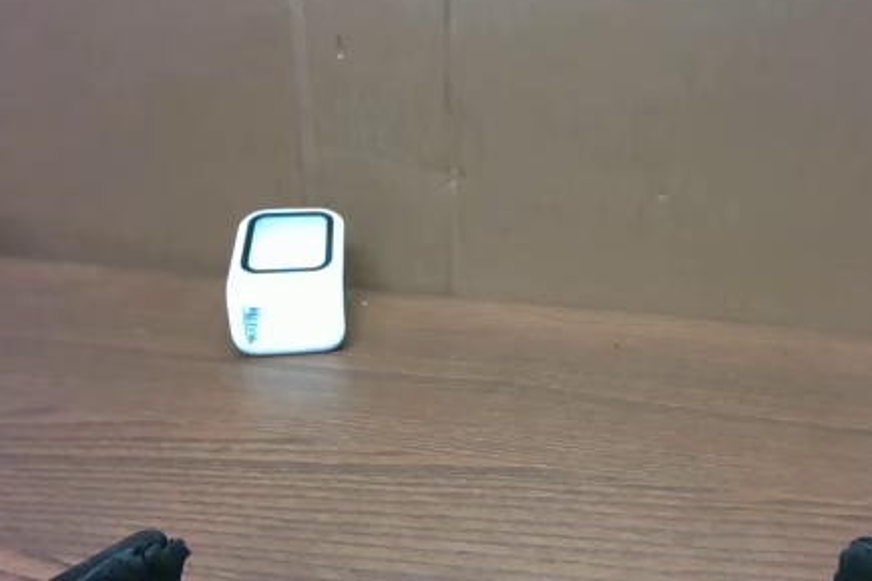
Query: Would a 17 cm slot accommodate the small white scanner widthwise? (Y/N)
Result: Y
